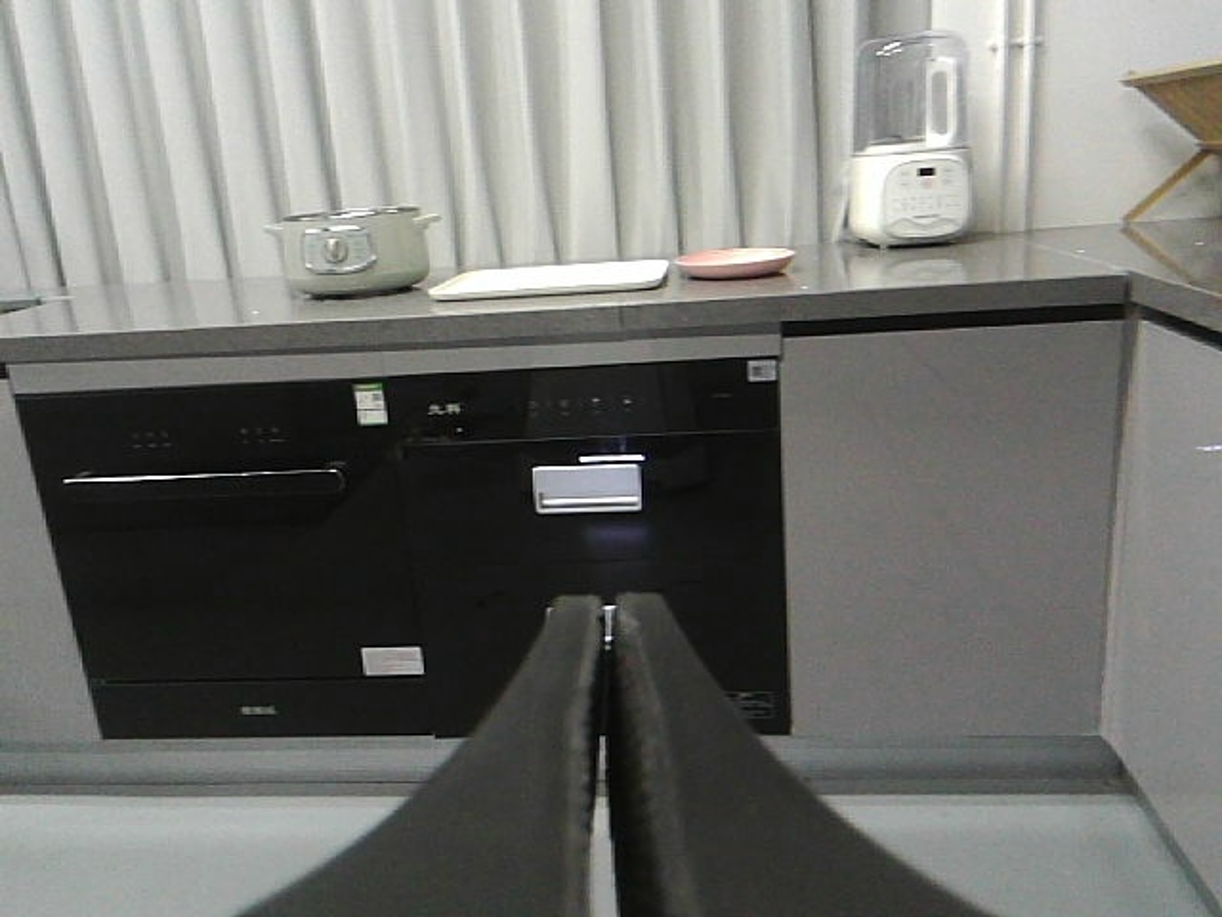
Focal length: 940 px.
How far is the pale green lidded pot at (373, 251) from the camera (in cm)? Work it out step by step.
Actual span ≈ 25.1 cm
Endpoints: (283, 256), (428, 248)
Span in the image = sqrt((428 - 283)^2 + (256 - 248)^2) = 145 px
Depth = focal length * actual span / span in the image = 940 * 25.1 / 145 = 162.7 cm
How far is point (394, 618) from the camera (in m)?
1.52
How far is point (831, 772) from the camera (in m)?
1.54
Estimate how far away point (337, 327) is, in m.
1.39
